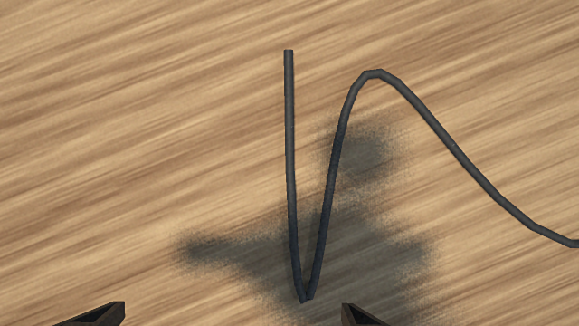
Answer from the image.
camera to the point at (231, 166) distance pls 201 millimeters
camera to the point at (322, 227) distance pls 203 millimeters
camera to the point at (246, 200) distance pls 204 millimeters
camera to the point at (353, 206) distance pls 208 millimeters
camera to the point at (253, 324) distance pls 212 millimeters
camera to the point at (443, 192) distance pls 211 millimeters
